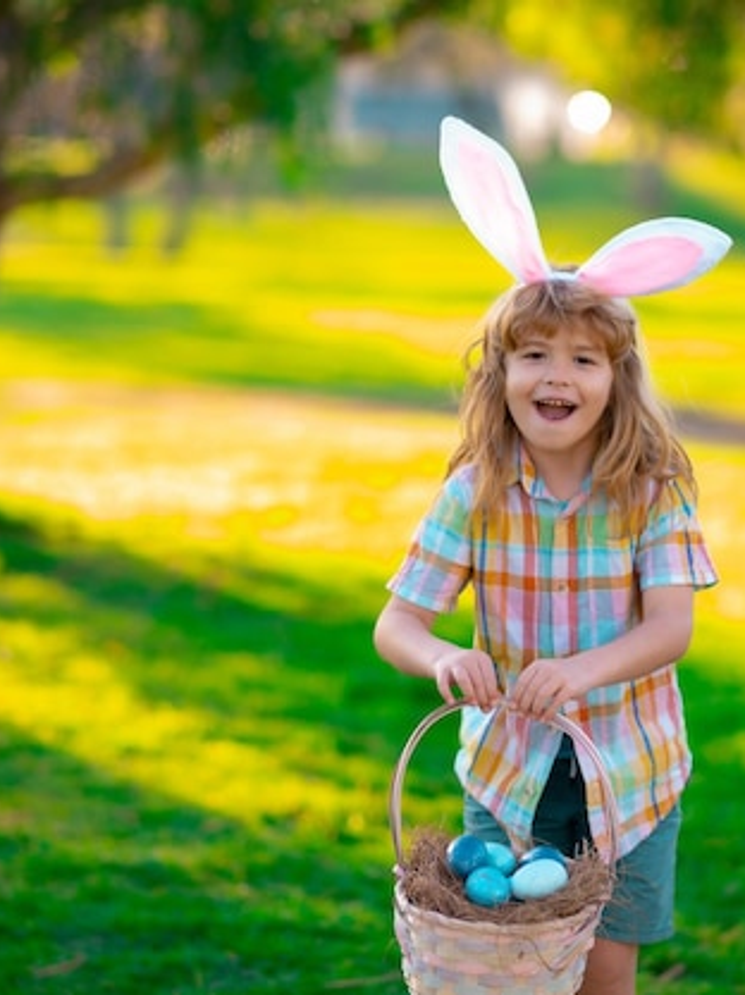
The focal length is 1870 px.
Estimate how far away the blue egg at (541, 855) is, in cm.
279.3
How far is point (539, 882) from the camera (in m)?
2.697
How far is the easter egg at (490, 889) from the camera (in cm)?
269.1
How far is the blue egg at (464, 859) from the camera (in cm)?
278.1
